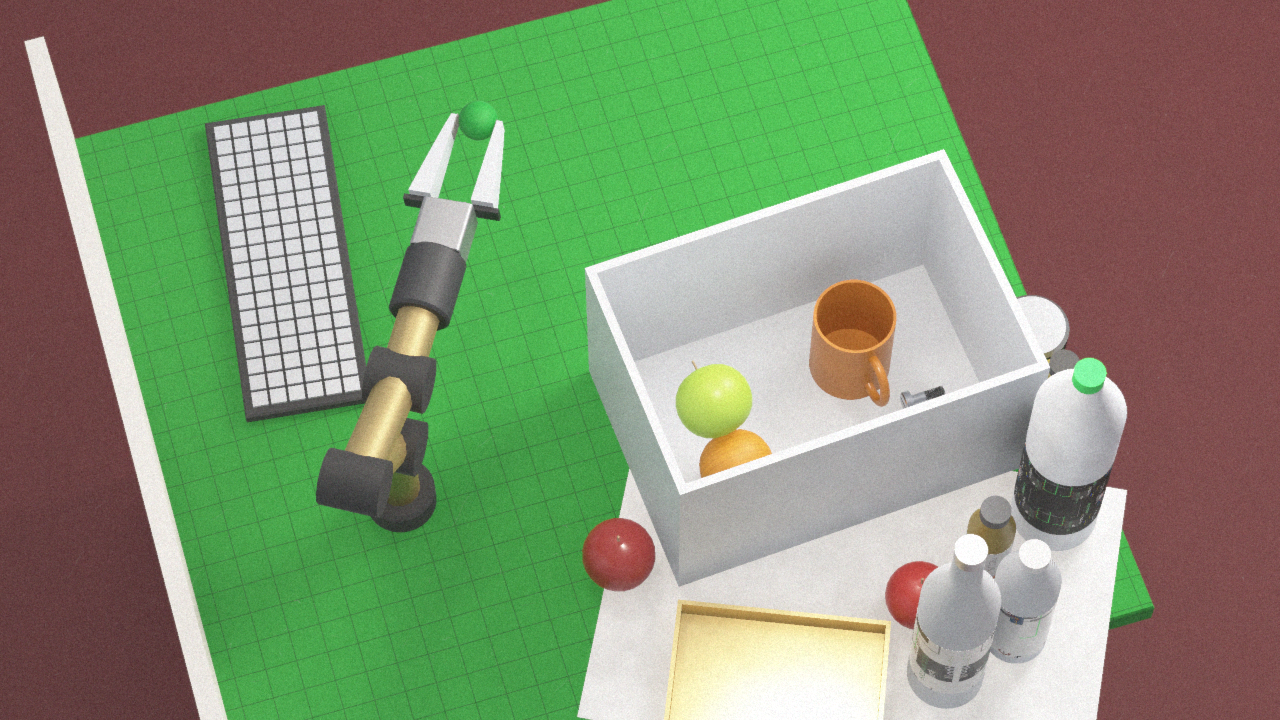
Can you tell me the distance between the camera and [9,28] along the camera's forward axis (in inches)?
180.67

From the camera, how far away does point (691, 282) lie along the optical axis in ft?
10.811

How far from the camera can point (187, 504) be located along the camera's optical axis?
333.5 centimetres

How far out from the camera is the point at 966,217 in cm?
323.4

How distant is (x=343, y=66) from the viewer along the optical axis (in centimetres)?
455.8

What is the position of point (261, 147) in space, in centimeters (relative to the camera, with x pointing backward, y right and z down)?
(-350.7, -40.4, -22.7)

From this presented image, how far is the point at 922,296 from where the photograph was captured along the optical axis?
11.274 ft

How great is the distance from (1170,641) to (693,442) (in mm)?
1048

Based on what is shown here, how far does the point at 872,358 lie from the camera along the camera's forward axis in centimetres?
330.1

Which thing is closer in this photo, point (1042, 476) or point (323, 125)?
point (1042, 476)

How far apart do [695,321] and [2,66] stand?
155.9 centimetres

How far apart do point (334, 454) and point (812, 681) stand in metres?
0.541

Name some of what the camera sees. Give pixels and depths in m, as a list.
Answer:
- bolt (920,396): 3.364 m
- bottle (954,628): 3.059 m

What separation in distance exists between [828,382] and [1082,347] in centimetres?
106.7

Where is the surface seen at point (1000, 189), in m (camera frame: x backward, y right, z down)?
(-4.465, 0.490, -0.232)

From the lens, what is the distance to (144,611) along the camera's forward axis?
4.187 metres

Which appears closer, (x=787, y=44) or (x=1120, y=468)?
(x=787, y=44)

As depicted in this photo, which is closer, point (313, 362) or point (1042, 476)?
point (1042, 476)
